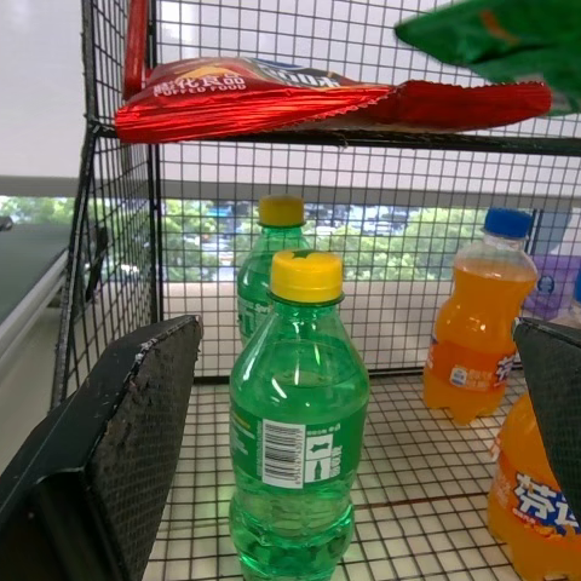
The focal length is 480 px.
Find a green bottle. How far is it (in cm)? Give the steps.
Pixel: (299, 378)
Edges: (231, 415), (366, 415)
Apparent size = 366 - 231 = 135 px
Actual size ≈ 5.7 cm
Distance from the camera = focal length · actual size / apparent size = 480 · 5.7 / 135 = 20.3 cm
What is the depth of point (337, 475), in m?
0.205
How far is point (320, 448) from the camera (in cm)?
19.7
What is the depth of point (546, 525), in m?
0.226
